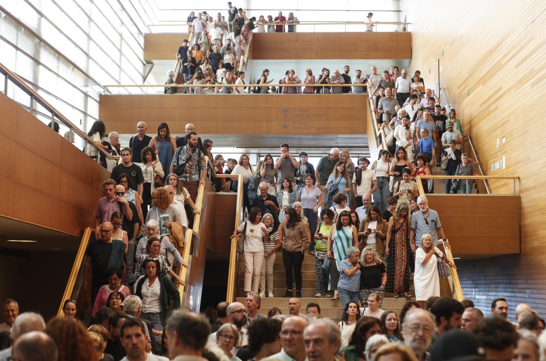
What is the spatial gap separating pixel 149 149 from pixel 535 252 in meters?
7.82

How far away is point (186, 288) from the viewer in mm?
9141

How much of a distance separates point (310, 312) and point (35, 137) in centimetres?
446

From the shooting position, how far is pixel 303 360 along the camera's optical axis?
4.21 meters

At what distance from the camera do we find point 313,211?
476 inches

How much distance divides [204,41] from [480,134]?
35.9 ft

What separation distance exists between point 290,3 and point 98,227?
898 inches

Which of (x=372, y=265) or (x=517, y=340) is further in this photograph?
(x=372, y=265)

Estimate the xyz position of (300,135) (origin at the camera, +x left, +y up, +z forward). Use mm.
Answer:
(-908, 1486, 20531)

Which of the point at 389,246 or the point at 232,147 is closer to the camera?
the point at 389,246

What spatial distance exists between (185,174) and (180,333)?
7.70 meters

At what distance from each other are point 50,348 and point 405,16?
2757 cm

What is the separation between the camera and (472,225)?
1344 cm

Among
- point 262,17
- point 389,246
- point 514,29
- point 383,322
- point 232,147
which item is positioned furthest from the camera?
point 262,17

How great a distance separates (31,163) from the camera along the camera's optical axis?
8.46 metres

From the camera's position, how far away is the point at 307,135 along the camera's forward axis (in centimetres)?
2059

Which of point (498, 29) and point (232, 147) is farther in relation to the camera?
point (232, 147)

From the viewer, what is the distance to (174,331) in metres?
3.49

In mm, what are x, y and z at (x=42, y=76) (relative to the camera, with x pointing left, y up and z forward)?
(5862, 2649, 15852)

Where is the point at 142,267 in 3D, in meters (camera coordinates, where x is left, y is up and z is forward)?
(1.70, -1.13, 8.13)

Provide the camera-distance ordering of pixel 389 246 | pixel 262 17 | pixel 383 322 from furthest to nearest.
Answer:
pixel 262 17, pixel 389 246, pixel 383 322

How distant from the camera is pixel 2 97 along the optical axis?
24.8ft

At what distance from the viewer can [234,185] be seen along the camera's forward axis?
14.5 m
